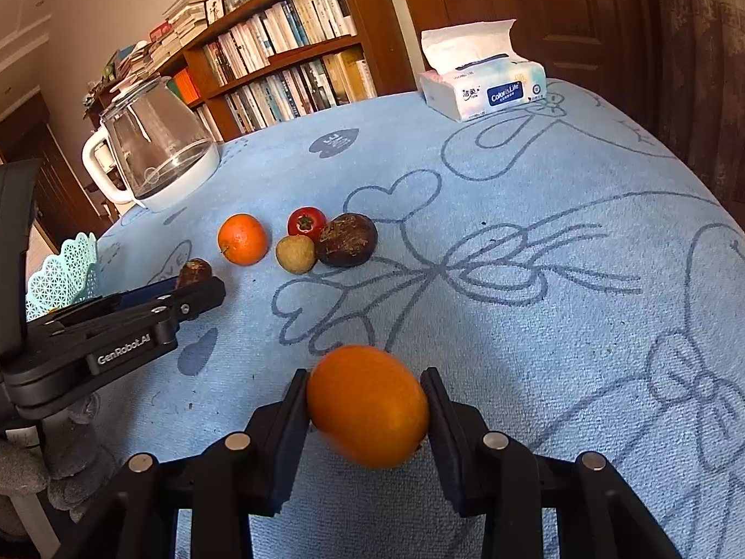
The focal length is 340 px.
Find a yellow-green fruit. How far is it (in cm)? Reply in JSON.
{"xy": [294, 253], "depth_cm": 20.8}
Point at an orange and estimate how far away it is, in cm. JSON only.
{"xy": [364, 400], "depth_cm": 9.6}
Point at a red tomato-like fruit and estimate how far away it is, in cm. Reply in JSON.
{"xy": [307, 220], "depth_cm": 22.4}
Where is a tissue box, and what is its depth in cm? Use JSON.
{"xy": [498, 82], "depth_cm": 28.9}
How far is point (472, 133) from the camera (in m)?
0.284
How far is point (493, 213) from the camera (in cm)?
20.4
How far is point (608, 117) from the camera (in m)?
0.254
